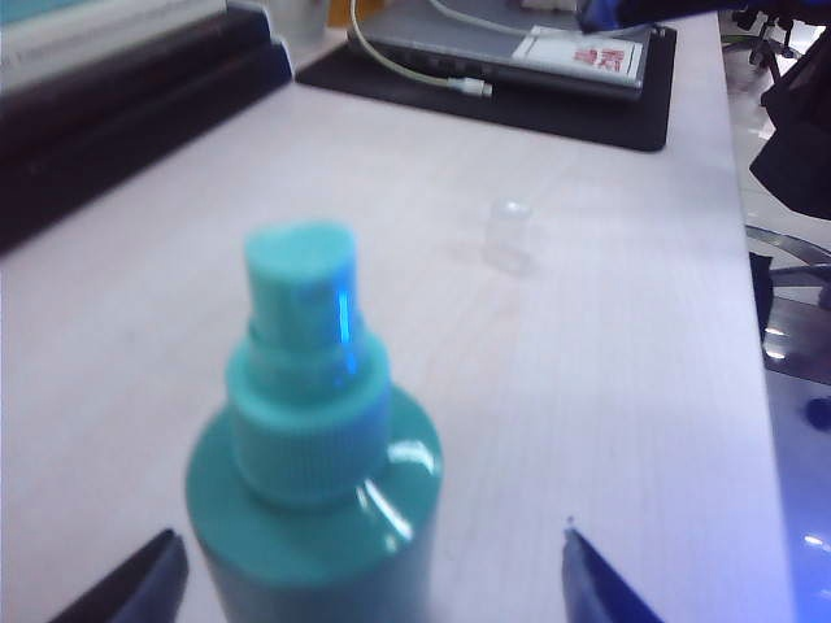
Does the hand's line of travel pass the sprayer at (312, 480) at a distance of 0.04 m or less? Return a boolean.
True
